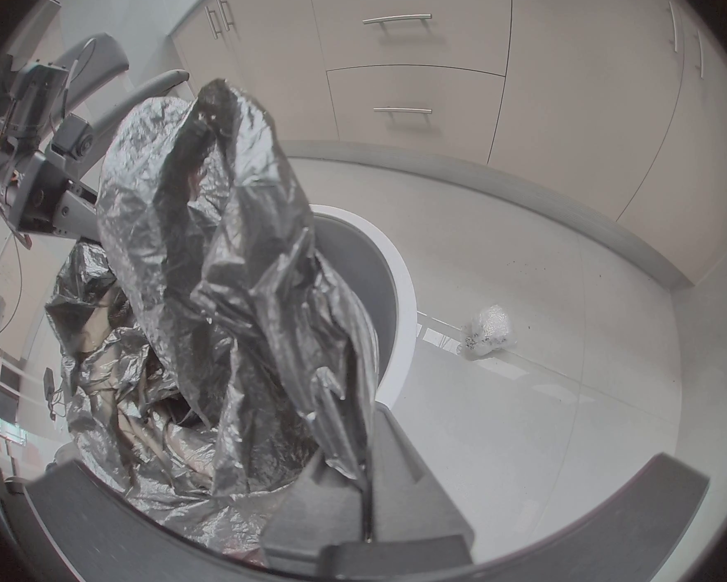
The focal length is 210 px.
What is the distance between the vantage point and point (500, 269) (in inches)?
16.40

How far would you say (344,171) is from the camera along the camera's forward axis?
0.692m

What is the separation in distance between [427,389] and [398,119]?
62.2 centimetres

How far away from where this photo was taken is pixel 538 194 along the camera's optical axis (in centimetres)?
44.1

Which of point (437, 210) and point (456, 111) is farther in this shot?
point (437, 210)

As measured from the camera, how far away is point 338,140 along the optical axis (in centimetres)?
60.0

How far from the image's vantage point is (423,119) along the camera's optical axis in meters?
0.432

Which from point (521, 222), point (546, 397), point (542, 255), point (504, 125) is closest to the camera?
point (546, 397)

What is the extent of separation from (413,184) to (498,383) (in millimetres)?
572

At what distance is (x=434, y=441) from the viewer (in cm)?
27.6

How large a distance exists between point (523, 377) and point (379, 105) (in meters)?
0.693

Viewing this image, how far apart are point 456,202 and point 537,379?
0.473m

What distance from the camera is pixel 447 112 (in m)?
0.389

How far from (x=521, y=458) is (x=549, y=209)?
0.612m

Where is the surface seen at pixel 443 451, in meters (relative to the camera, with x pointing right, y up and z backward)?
(0.122, -0.243, -0.266)

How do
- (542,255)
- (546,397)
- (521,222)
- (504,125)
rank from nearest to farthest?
(546,397)
(504,125)
(542,255)
(521,222)

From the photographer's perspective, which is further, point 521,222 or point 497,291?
point 521,222

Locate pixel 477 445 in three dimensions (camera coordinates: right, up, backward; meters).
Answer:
(0.177, -0.239, -0.262)

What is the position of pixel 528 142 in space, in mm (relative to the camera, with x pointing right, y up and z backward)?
(370, 330, -343)

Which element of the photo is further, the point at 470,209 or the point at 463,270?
the point at 470,209

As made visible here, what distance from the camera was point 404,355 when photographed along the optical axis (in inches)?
4.36

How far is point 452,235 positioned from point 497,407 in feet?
1.229

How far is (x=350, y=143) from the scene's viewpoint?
60.7 centimetres
